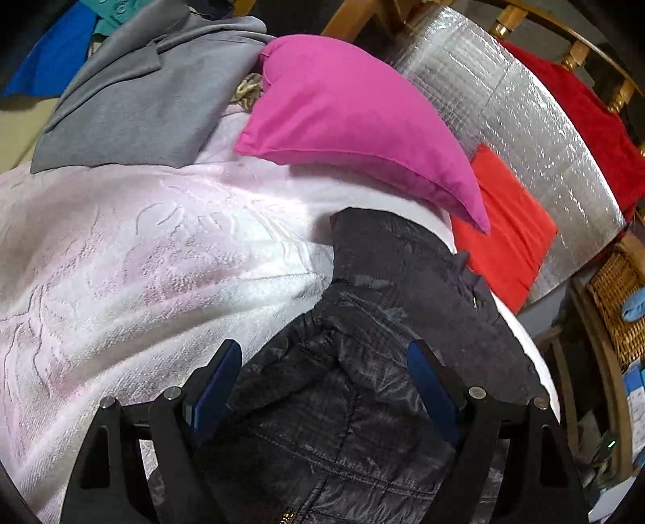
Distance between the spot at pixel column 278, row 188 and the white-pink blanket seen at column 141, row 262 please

19.5 cm

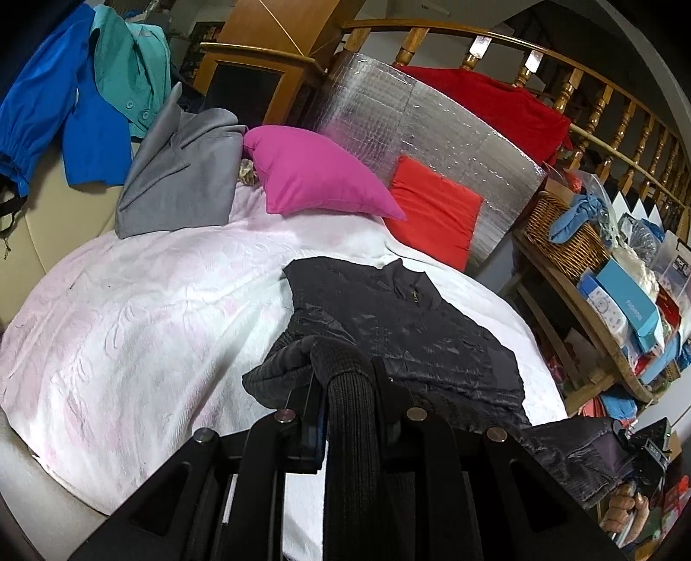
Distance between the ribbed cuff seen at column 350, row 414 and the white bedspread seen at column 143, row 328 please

33.5 cm

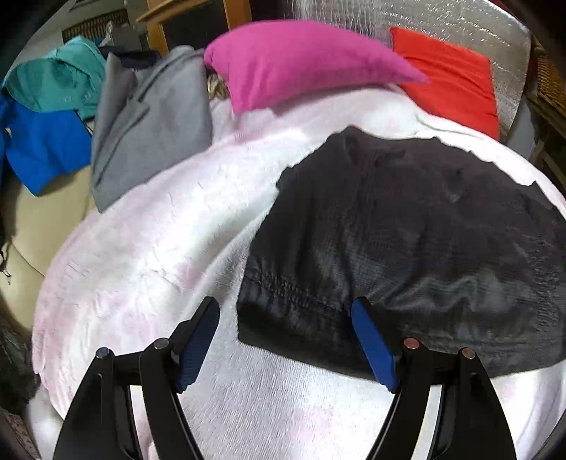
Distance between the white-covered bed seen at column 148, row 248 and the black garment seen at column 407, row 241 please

26.8 cm

